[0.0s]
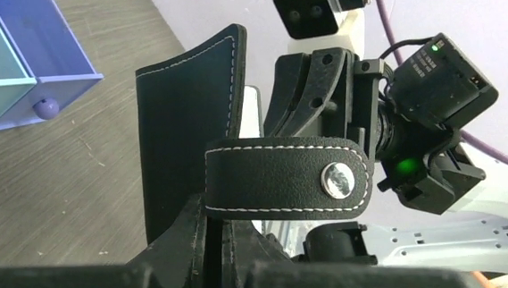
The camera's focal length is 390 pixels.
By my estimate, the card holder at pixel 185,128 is 14.8 centimeters from the camera.
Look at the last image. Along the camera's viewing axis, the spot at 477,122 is 69.8 centimeters out.
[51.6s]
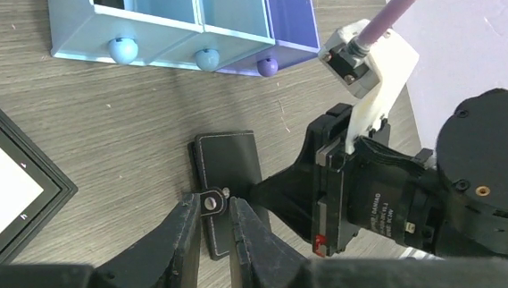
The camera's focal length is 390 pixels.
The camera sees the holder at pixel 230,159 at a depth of 33.8 centimeters.
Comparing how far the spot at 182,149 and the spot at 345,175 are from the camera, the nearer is the spot at 345,175.
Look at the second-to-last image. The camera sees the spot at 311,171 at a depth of 10.1 centimeters.
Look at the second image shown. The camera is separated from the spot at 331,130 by 25.3 centimeters.
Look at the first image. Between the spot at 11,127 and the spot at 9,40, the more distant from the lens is the spot at 11,127.
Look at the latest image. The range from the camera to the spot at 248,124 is 38.6 centimeters.
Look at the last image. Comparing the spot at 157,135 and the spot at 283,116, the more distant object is the spot at 283,116.
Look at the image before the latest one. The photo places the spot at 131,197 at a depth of 40.0 centimeters.
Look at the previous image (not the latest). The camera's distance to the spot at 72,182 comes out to 34.2 centimeters.
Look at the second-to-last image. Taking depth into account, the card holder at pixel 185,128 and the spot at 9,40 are 19.5 centimeters apart.
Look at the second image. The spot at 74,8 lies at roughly 21.6 centimeters from the camera.
